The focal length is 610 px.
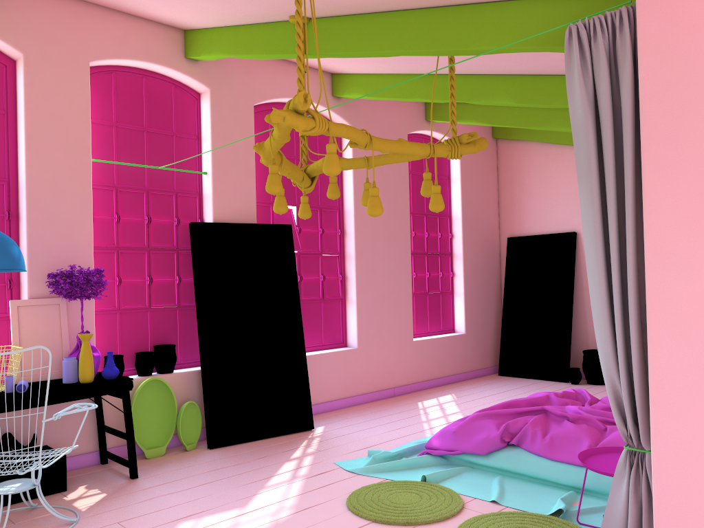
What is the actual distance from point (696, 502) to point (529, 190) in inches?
301

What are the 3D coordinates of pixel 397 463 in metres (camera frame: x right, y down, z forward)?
(0.38, 1.58, 5.01)

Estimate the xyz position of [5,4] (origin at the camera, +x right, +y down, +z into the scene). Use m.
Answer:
(-2.84, -2.19, 5.00)

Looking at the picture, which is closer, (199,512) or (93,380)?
(199,512)

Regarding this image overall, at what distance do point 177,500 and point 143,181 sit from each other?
3107 mm

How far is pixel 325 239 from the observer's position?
25.2ft

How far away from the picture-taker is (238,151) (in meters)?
6.55

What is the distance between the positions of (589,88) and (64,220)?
14.3 ft

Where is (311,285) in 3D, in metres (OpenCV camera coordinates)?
(-0.50, 0.18, 7.49)

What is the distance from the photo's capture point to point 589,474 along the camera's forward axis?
14.1 ft

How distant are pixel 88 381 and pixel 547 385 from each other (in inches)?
246

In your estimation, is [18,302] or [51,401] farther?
[18,302]

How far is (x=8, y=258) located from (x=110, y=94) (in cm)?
228

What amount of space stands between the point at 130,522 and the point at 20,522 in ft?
2.50

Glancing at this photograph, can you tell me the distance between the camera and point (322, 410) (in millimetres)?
7240

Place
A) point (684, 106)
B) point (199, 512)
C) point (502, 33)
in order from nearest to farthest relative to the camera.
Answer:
point (684, 106), point (502, 33), point (199, 512)

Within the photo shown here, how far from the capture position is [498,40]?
3539 mm

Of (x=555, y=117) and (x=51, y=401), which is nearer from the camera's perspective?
(x=51, y=401)

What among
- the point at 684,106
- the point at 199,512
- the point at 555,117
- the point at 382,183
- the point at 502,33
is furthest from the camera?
the point at 382,183

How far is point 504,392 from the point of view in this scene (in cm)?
819

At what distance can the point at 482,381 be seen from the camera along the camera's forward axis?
9.09 metres

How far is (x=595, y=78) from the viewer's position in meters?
2.88

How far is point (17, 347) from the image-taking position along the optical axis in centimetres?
475
